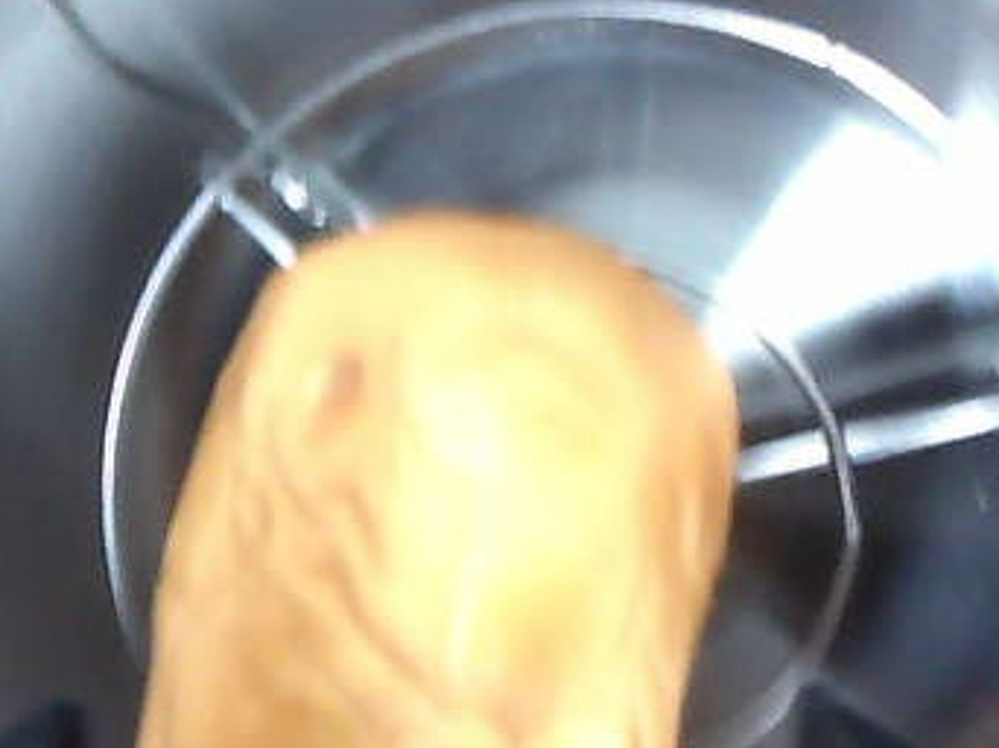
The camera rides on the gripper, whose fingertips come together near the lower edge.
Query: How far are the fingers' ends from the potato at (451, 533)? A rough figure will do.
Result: I'd put it at 0.04 meters.
